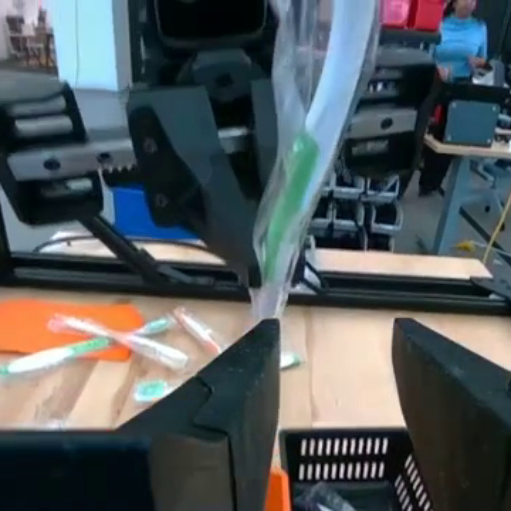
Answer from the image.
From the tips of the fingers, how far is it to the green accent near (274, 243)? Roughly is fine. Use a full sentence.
The green accent near (274, 243) lies roughly 3 centimeters from the fingertips.

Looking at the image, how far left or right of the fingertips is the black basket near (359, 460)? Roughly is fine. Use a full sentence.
Measured sideways from the fingers, the position of the black basket is 5 centimeters right.

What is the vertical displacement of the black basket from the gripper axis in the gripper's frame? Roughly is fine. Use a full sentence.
The gripper's vertical error to the black basket, expressed in its own frame, is 24 centimeters down.

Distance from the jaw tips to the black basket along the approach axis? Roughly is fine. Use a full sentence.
The forward offset of the black basket from the gripper's fingertips along the approach axis is 20 centimeters.

